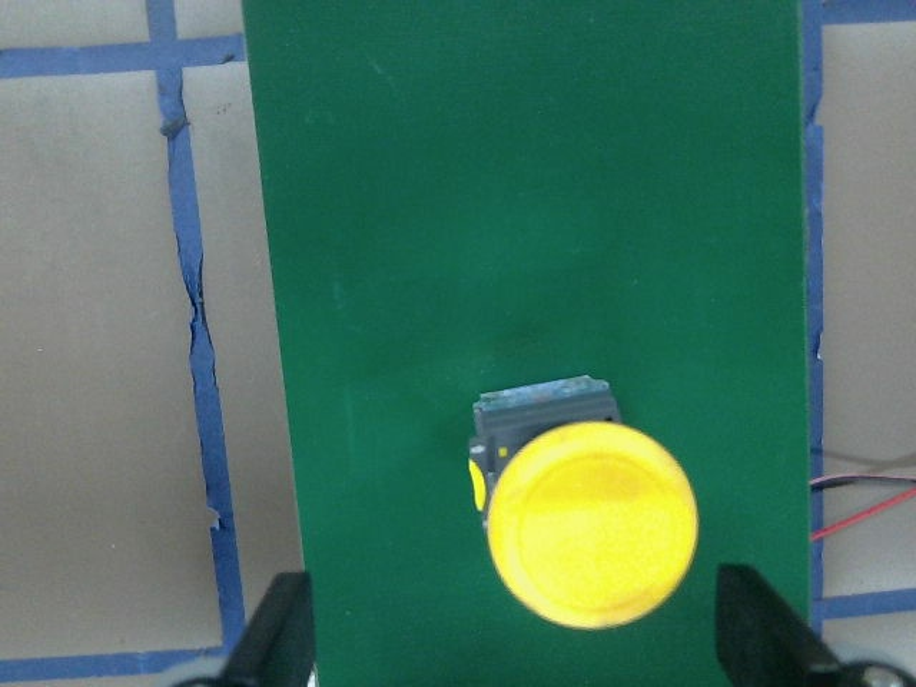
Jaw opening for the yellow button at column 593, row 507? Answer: My estimate is 4.3cm.
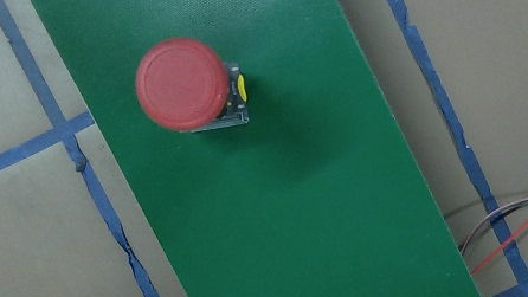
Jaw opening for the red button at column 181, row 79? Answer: My estimate is 3.7cm.
